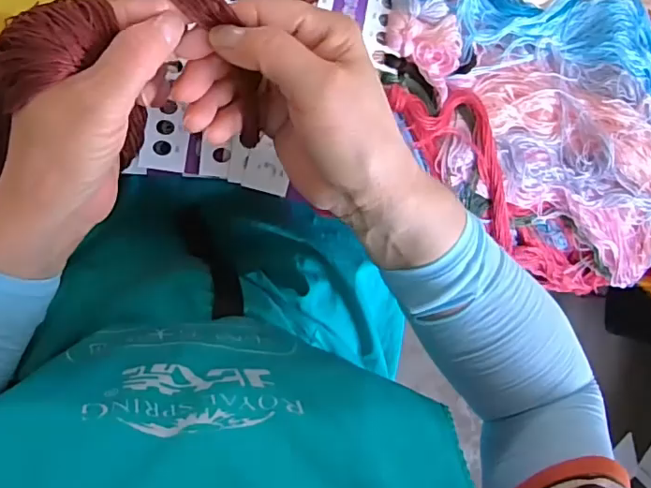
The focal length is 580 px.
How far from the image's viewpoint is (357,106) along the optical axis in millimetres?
255

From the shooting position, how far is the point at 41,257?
0.250m

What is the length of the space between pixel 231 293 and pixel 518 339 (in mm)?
220

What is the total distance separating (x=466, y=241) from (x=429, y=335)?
70 mm

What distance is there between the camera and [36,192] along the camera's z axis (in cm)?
22.8

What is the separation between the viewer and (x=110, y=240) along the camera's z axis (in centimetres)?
51.9

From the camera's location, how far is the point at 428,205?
292mm

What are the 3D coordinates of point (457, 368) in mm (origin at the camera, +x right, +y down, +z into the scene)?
(86, 78, 354)

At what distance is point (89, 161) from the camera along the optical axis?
9.19 inches

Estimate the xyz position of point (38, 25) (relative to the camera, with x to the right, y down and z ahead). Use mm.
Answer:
(-122, -95, 215)

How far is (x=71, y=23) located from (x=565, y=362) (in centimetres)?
34.9

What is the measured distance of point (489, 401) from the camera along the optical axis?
14.11 inches

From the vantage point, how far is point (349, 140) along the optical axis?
25.6 centimetres

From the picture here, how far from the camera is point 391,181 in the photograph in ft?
0.905

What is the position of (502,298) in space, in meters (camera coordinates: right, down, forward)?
(0.105, 0.033, 0.328)
